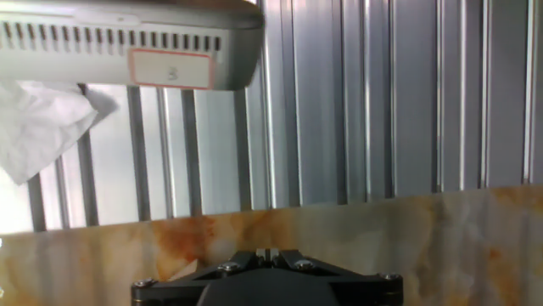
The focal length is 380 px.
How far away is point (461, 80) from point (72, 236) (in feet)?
1.074

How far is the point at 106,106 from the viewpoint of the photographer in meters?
0.295

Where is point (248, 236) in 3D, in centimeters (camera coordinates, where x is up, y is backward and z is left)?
(-6.9, -30.4, 2.1)

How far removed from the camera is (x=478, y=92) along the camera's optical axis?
11.94 inches

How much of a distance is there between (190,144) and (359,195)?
0.140m

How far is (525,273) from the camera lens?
31.3 cm

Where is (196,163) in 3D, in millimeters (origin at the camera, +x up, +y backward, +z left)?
(-11, -301, 61)

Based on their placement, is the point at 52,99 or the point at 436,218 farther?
the point at 436,218

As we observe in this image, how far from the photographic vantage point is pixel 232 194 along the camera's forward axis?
0.304 metres

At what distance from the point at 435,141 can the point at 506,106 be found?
62 millimetres

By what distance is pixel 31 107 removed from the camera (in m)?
0.288

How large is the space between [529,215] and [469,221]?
49 mm

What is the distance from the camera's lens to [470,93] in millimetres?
303

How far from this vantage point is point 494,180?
309 mm

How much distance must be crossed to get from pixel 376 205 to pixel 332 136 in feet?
0.213

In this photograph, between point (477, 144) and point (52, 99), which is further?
point (477, 144)

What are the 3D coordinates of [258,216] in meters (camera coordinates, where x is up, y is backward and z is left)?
(-0.053, -0.304, 0.012)

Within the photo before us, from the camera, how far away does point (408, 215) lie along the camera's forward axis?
1.005 feet

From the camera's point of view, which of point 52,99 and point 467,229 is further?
point 467,229

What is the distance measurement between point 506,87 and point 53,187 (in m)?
0.363

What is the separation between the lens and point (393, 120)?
303mm
